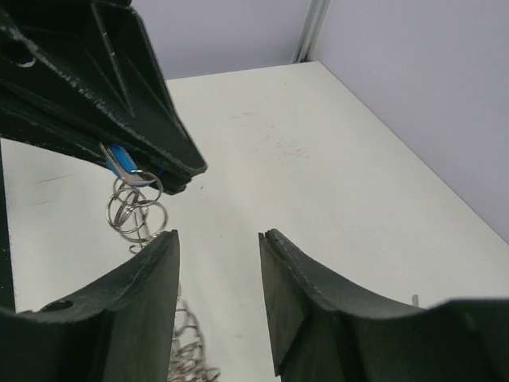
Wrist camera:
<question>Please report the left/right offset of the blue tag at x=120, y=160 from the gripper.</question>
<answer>0.039 m left</answer>
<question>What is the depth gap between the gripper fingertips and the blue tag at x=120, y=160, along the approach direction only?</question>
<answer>approx. 0.017 m</answer>
